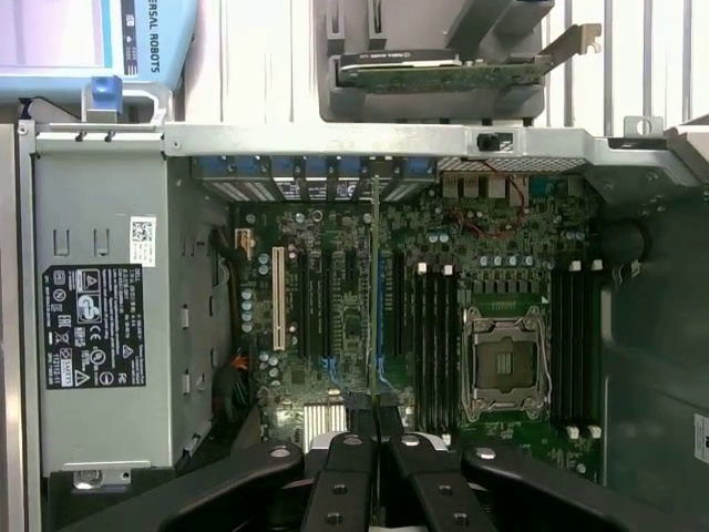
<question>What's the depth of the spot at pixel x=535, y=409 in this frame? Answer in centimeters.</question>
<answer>38.9 cm</answer>
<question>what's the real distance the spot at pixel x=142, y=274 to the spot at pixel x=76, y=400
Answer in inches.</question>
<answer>2.9 in</answer>
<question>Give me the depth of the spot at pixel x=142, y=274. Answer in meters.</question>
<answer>0.225 m</answer>
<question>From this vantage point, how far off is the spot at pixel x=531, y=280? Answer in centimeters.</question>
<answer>38.8 cm</answer>
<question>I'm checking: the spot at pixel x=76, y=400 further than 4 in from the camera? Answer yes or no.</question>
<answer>yes</answer>
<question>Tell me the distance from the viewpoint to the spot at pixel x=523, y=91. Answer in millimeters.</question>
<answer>367 mm</answer>
